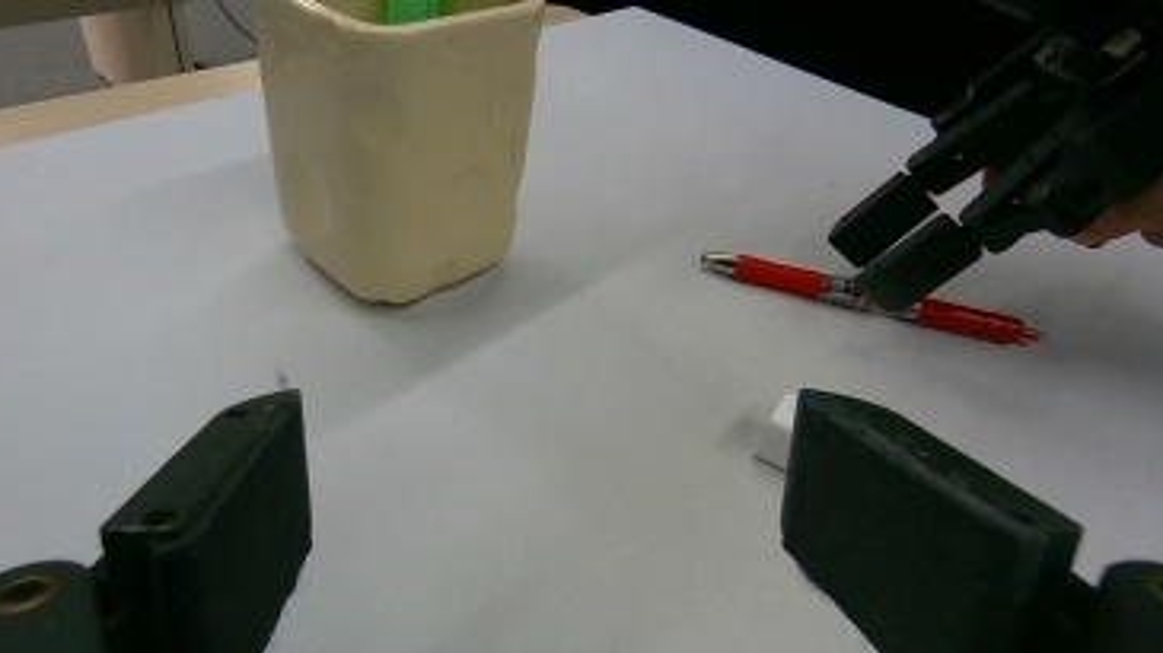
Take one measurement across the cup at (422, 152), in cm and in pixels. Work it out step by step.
Actual span ~ 9.7 cm
Edge pixels: (272, 152), (524, 152)
Span in the image = 524 - 272 = 252 px
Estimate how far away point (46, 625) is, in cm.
5.8
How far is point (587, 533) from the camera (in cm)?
21.7
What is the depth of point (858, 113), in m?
0.487
